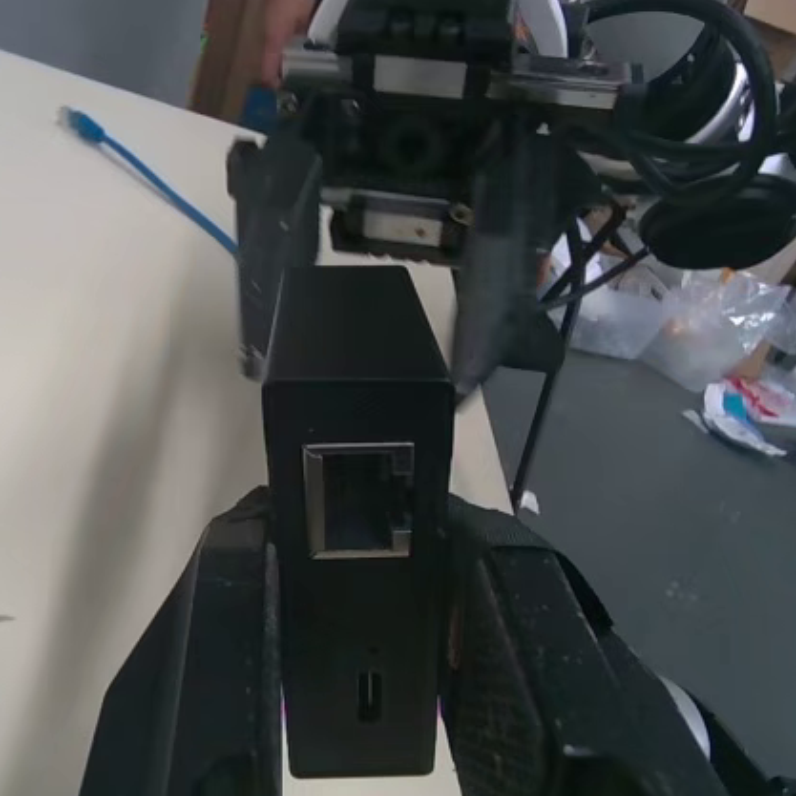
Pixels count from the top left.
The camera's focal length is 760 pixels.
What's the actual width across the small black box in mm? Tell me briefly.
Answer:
Measured across, the small black box comes to 18 mm.
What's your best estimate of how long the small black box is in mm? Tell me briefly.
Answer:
The maximum extent of the small black box is roughly 70 mm.
